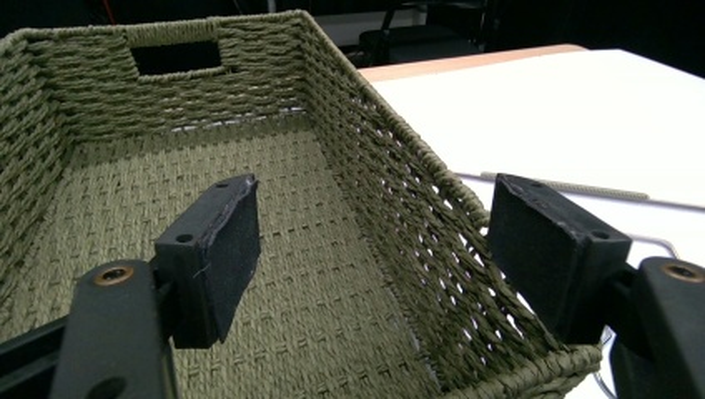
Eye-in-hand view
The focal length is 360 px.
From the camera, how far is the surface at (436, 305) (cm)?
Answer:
It's about 19.2 cm away.
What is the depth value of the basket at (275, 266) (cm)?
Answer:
Around 26.4 cm.
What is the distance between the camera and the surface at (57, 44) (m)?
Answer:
It's 0.318 m away.
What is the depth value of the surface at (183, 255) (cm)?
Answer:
The camera is 7.1 cm from the surface at (183, 255).
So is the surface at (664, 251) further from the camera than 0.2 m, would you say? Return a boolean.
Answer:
true
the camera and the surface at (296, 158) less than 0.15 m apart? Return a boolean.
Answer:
false
